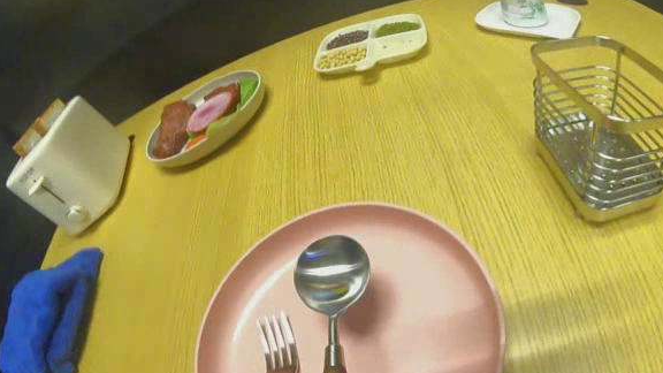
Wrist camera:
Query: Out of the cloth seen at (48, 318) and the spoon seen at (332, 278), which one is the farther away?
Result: Comparing how far the cloth seen at (48, 318) and the spoon seen at (332, 278) are from the camera, the farther is the cloth.
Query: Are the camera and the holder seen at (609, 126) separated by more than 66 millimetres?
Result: yes
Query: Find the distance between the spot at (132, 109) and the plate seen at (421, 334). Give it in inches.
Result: Taking depth into account, the spot at (132, 109) and the plate seen at (421, 334) are 35 inches apart.
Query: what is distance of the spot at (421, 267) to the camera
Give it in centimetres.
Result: From where the picture was taken, the spot at (421, 267) is about 23 centimetres away.
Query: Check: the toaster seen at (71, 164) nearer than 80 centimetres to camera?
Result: yes
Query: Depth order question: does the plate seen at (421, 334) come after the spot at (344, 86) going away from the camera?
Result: no
